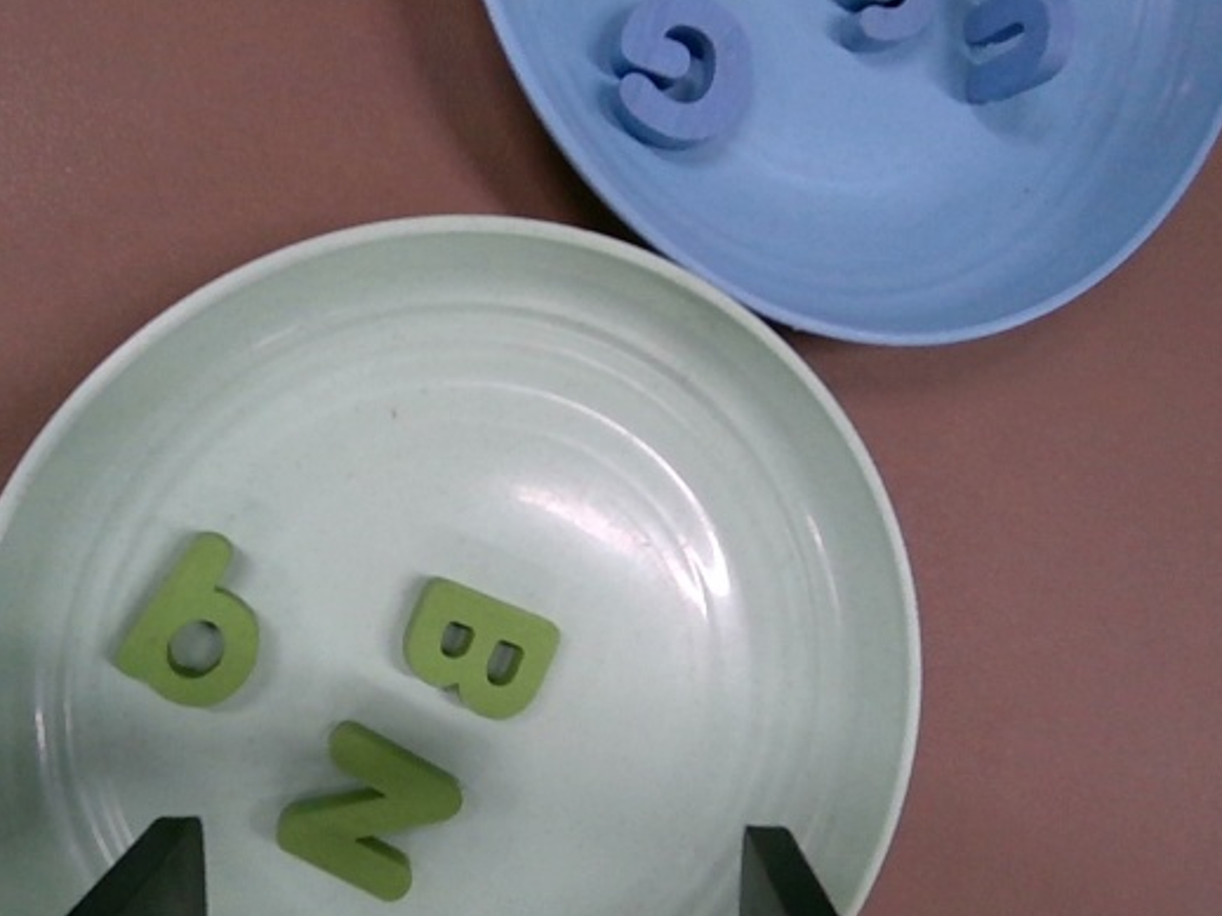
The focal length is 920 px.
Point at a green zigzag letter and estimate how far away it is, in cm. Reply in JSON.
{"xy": [333, 832], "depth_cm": 19.1}
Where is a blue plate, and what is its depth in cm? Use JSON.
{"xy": [867, 206], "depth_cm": 21.9}
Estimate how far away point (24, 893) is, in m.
0.17
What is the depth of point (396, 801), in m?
0.19
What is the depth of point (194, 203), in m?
0.18
